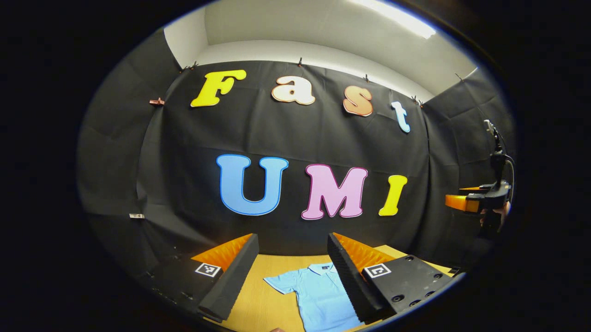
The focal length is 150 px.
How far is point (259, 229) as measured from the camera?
657 millimetres

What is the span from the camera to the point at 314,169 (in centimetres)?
68.6

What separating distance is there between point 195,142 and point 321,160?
638mm

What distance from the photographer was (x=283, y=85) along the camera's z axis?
0.674 meters

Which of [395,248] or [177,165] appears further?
[395,248]

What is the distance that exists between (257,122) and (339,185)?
52.5 centimetres

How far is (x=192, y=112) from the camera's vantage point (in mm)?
614

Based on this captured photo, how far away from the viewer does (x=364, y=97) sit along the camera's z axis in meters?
0.741

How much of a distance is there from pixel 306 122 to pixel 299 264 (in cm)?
82.6

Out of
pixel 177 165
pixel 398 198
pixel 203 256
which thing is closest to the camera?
pixel 203 256

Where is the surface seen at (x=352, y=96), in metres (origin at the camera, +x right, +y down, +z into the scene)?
(0.352, -0.504, 0.734)

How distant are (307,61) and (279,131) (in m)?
0.695

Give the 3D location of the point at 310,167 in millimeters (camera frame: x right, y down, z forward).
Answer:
(76, -17, 685)

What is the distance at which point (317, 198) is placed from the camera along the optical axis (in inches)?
27.06

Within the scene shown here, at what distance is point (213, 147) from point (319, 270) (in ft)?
2.795

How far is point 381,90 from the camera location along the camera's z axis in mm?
767

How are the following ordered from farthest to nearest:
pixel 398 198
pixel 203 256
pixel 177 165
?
pixel 398 198, pixel 177 165, pixel 203 256

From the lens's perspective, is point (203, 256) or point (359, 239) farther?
point (359, 239)

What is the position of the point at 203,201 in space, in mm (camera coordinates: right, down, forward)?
(-441, 173, 606)

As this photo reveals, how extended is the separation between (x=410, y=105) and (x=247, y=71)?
1200 mm

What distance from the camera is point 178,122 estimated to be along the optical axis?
0.601m

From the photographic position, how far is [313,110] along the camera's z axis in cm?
69.3
